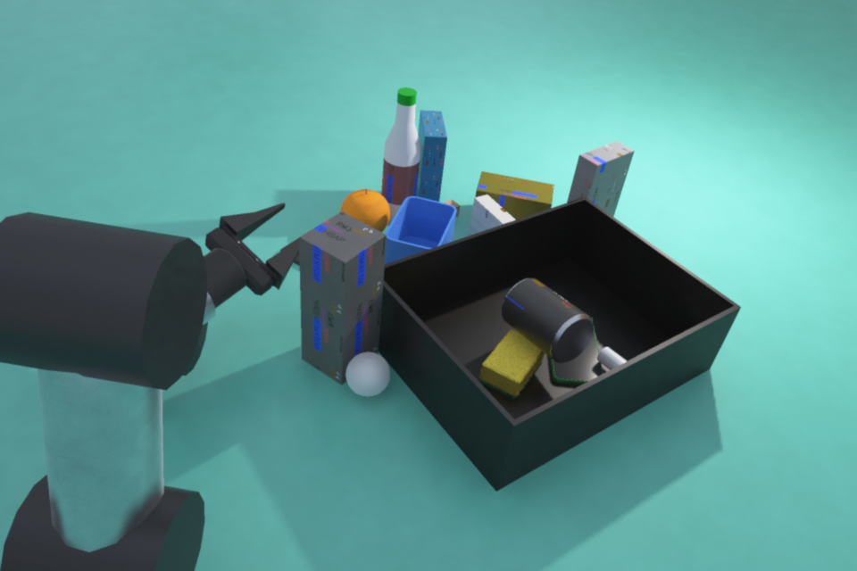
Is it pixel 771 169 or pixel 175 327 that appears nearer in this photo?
pixel 175 327

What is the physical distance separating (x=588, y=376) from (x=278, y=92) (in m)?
0.986

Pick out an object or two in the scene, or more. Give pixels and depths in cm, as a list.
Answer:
- sponge (511, 365): 94.2 cm
- can (547, 320): 91.9 cm

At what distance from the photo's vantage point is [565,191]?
1372 mm

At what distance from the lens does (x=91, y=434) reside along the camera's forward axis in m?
0.465

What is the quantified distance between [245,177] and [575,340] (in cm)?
69.6

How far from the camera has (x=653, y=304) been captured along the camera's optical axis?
42.28 inches

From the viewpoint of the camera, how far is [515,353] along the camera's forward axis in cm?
96.0

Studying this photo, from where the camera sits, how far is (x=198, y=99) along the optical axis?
59.70 inches

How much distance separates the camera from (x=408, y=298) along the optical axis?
101.1 cm

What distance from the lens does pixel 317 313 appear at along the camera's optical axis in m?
0.889

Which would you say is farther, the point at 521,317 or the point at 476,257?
the point at 476,257

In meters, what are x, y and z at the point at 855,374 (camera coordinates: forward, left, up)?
(1.051, -0.630, -0.131)

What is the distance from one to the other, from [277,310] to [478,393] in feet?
1.226

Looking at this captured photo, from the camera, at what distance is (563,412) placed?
0.814m

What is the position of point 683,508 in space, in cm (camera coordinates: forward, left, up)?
(84.0, -30.1, -26.4)

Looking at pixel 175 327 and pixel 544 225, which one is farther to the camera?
pixel 544 225

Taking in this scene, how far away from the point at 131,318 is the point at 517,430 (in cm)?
46.4
